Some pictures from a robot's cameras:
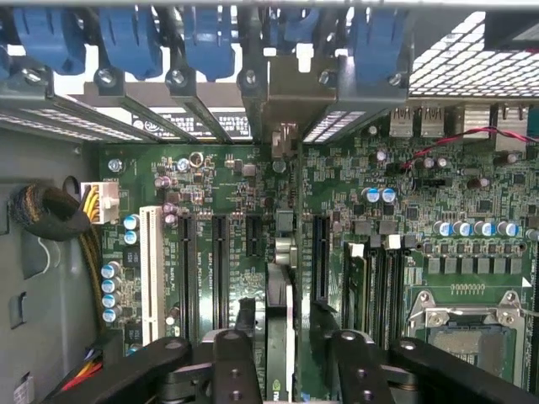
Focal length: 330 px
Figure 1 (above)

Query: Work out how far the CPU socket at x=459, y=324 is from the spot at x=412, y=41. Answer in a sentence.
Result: I'd say 188 mm.
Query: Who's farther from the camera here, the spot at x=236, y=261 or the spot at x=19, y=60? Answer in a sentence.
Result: The spot at x=236, y=261 sits farther back.
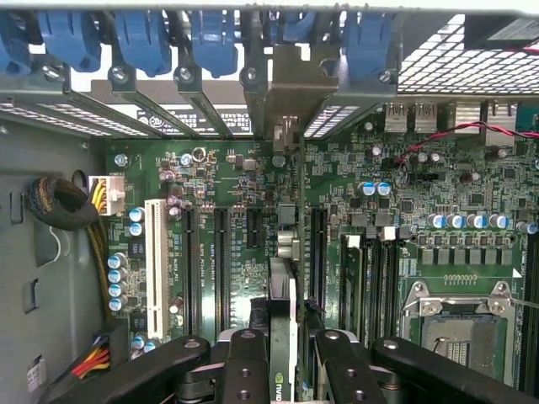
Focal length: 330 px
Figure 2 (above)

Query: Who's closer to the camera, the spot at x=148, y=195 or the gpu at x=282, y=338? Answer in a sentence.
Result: I'd say the gpu at x=282, y=338.
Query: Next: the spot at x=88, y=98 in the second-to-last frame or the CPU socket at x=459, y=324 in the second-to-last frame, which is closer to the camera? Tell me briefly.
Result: Looks like the spot at x=88, y=98 in the second-to-last frame.
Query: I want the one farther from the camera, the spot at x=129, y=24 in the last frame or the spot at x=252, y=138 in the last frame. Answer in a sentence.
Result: That would be the spot at x=252, y=138 in the last frame.
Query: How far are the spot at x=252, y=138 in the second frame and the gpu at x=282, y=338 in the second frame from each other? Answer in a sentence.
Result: It comes to 125 mm.
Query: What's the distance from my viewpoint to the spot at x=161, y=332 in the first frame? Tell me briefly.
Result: Approximately 200 mm.
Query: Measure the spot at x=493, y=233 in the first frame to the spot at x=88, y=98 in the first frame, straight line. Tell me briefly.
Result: About 226 mm apart.
